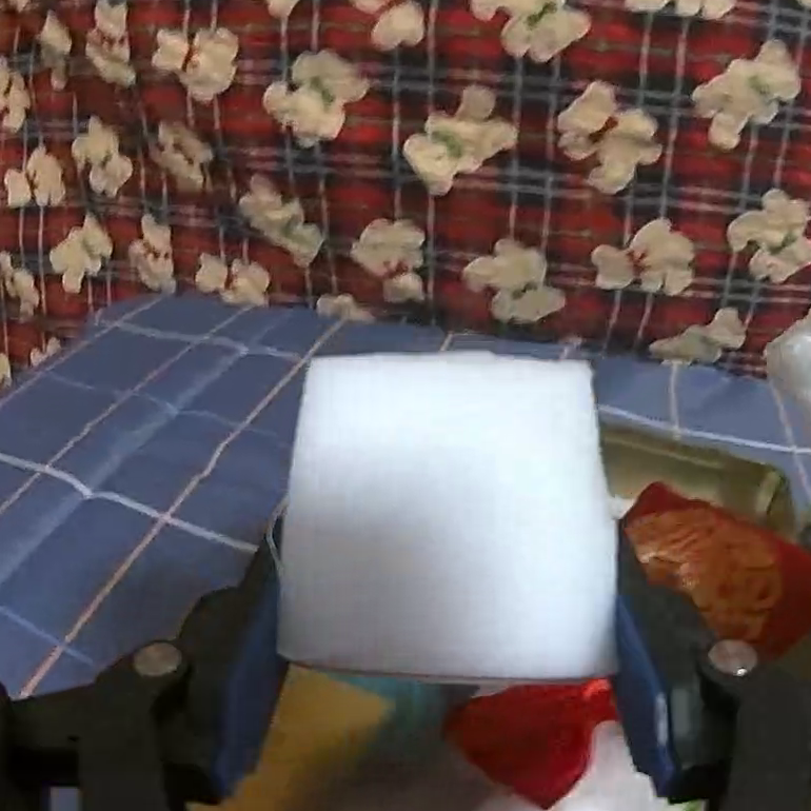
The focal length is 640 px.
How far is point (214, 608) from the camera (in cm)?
8.8
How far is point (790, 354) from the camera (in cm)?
14.1
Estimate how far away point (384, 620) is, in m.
0.092
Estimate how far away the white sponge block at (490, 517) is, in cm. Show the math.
Actual size: about 5.3 cm
Edges: (284, 517), (611, 517)
Size in pixels = 611 - 284 = 327 px
Distance = focal length * actual size / size in pixels = 640 * 5.3 / 327 = 10.4 cm
